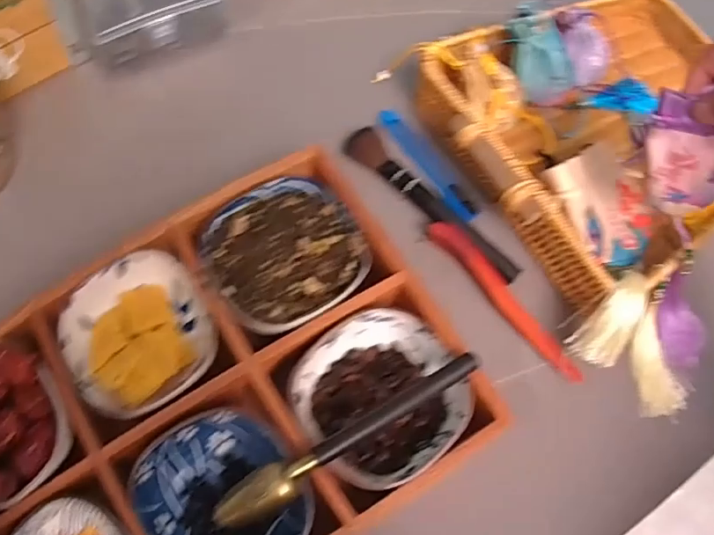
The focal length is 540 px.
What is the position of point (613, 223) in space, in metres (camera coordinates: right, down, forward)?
(0.193, -0.038, 0.379)

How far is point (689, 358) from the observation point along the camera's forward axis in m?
0.363

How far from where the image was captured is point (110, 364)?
0.963 ft

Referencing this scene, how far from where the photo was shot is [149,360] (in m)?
0.295

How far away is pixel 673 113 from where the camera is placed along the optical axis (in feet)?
0.897

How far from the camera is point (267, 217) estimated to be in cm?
33.0

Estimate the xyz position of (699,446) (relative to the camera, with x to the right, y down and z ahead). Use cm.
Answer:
(26.8, 13.5, 34.6)

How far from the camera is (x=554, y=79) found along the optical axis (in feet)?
1.377

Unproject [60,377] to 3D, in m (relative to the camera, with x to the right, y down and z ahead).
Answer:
(-0.175, 0.058, 0.278)

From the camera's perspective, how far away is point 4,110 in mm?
379

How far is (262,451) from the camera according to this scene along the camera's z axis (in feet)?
0.974

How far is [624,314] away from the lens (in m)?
0.326
